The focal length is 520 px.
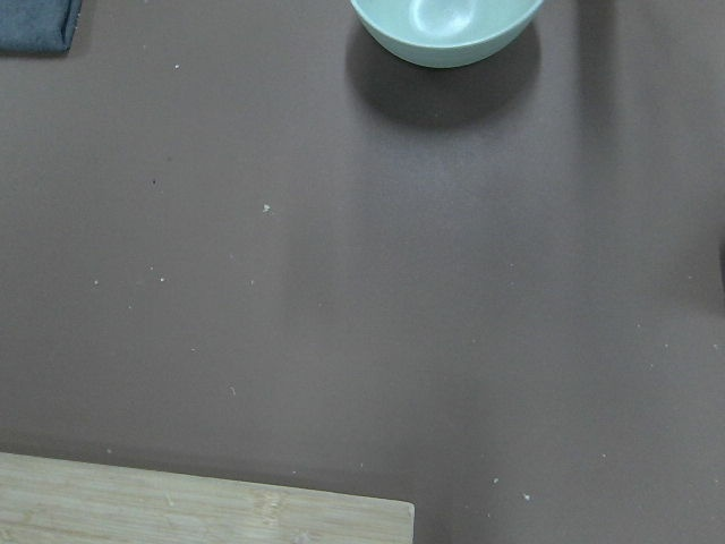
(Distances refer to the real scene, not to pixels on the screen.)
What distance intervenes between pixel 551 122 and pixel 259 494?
302 mm

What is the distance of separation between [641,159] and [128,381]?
37.1 centimetres

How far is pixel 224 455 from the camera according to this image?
0.34m

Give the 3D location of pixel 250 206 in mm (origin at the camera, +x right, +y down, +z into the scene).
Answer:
(-80, -45, 369)

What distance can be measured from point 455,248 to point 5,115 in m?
0.37

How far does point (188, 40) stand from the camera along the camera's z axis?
1.323 feet

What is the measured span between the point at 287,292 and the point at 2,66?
31.0cm

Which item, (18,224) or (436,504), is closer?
(436,504)

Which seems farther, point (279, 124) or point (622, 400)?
point (279, 124)

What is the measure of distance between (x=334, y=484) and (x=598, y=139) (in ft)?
0.92

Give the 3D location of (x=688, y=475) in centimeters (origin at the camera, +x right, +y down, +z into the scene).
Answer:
(18.6, 11.8, 30.0)

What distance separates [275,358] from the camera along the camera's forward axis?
0.35 metres

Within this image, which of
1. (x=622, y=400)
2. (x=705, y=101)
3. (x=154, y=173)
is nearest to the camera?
(x=622, y=400)

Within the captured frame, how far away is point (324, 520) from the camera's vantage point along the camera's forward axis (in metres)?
0.31

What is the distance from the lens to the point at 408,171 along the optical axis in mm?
358

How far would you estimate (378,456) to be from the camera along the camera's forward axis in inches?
12.82

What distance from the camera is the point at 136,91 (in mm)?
401

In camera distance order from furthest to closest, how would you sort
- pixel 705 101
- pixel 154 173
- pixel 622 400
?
pixel 154 173 → pixel 705 101 → pixel 622 400

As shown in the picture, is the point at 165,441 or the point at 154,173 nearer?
the point at 165,441

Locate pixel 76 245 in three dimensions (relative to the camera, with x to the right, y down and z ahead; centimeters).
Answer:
(-21.0, -1.8, 38.3)

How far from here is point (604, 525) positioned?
301 mm

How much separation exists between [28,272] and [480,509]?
0.35 m

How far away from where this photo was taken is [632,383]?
313 mm
